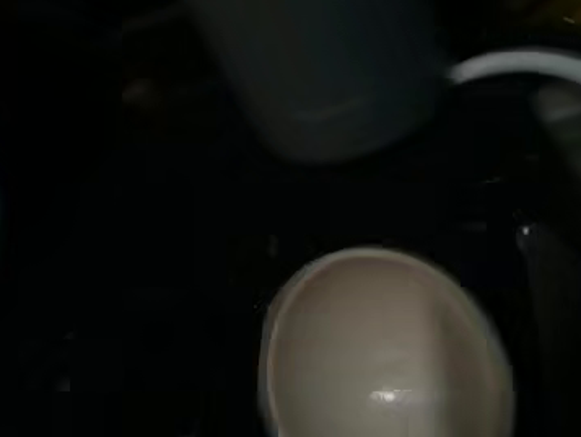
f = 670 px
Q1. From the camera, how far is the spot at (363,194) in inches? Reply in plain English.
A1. Depth: 12.0 inches.

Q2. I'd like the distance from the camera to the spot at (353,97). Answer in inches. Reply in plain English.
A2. Approximately 11.7 inches.

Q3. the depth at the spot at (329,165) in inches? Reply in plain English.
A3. I'd say 12.8 inches.

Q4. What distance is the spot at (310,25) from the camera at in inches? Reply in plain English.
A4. That's 10.7 inches.

